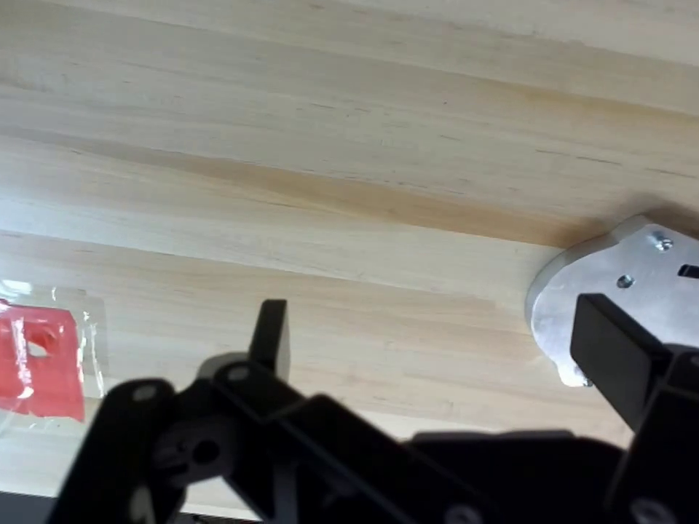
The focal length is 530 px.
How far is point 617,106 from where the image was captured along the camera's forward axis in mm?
421

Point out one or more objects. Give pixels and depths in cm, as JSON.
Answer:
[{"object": "smooth metal plate", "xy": [682, 309], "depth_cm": 49.6}, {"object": "table", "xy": [297, 145], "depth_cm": 43.7}]

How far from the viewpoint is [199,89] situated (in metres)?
0.415

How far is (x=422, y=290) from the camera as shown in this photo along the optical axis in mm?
506

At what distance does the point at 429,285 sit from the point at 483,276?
50 mm

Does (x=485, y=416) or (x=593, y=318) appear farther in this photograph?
(x=485, y=416)

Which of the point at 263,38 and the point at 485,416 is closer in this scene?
the point at 263,38

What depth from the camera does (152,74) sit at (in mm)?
409

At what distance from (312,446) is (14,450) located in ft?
2.270

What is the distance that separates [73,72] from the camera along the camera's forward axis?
40.9 cm

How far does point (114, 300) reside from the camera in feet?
1.689

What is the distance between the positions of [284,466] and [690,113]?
0.454m

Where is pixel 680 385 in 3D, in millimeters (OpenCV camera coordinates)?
(66, 25, 109)

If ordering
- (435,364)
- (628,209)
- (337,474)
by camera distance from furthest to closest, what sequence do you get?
1. (435,364)
2. (628,209)
3. (337,474)

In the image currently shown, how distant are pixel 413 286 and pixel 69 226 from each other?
320mm

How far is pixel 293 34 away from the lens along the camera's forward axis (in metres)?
0.395

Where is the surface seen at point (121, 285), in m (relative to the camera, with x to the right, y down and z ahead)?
(-0.220, 0.023, 0.507)

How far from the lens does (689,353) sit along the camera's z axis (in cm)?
12.5
